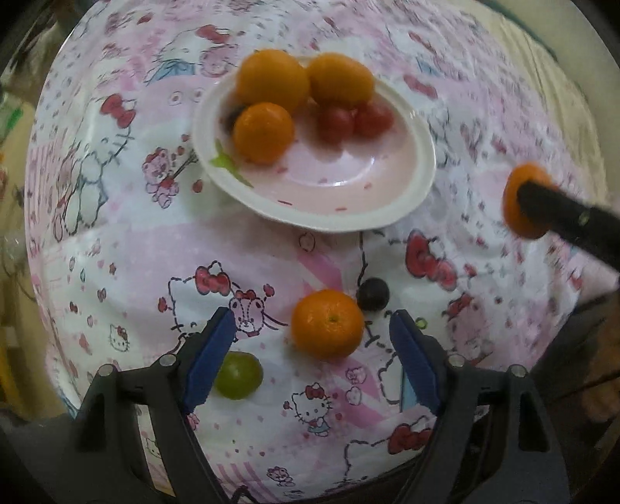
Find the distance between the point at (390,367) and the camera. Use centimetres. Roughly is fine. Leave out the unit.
14
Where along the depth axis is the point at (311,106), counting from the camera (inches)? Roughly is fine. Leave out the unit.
7
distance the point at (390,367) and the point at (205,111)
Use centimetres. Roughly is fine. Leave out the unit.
23
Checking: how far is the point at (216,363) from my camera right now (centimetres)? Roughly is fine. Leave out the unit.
8
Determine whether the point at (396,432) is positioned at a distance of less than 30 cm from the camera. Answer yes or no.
yes
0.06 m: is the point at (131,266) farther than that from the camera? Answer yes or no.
yes
